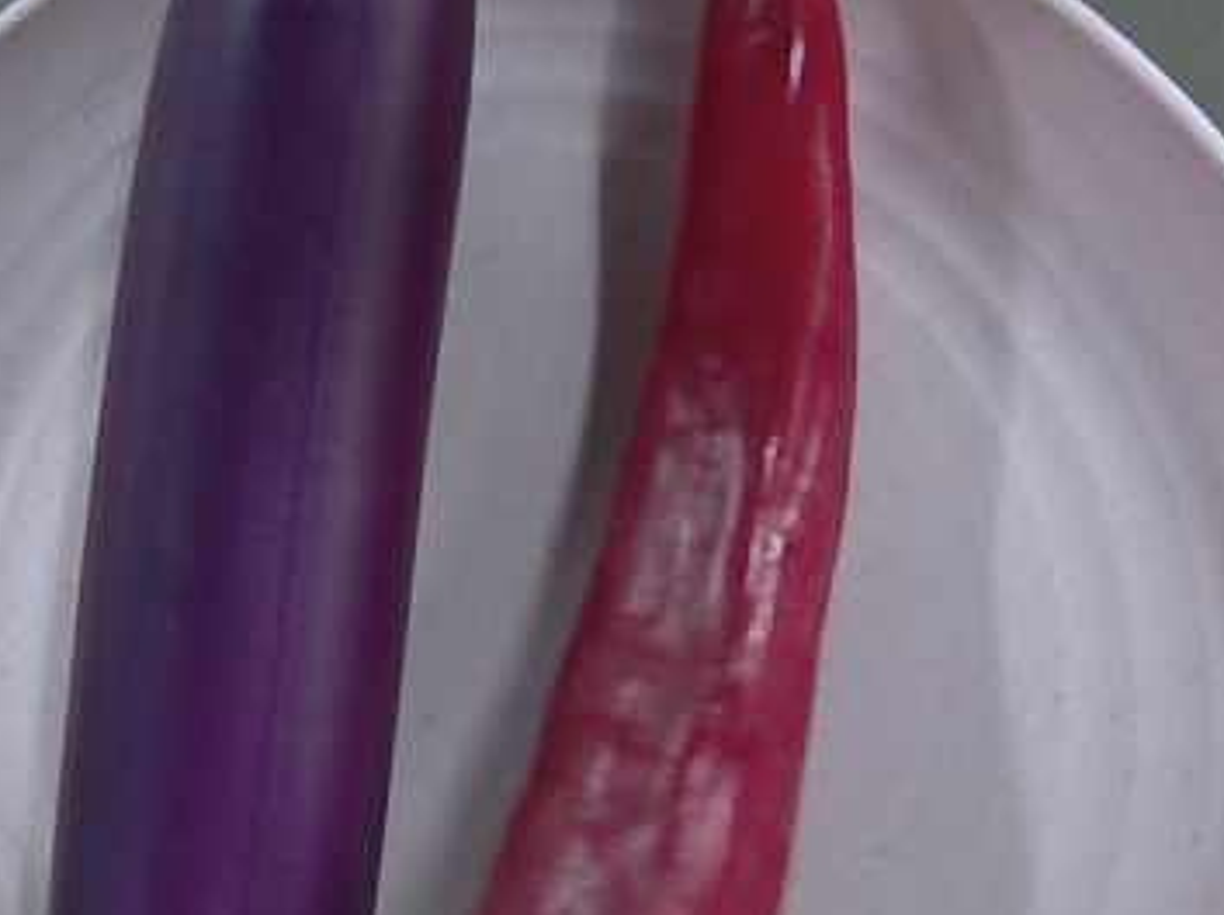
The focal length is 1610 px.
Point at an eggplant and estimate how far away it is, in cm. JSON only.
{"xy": [292, 199], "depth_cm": 18.7}
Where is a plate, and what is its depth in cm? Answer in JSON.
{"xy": [1132, 771], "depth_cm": 20.3}
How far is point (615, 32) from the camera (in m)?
0.23
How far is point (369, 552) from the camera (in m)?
0.19
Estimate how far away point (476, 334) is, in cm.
22.9
